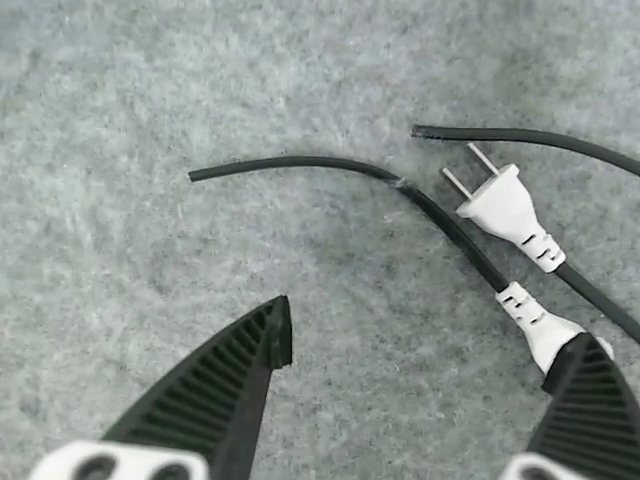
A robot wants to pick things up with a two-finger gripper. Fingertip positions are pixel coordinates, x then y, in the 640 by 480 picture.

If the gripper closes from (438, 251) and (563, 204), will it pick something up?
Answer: Yes

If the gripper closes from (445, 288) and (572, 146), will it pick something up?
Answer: Yes

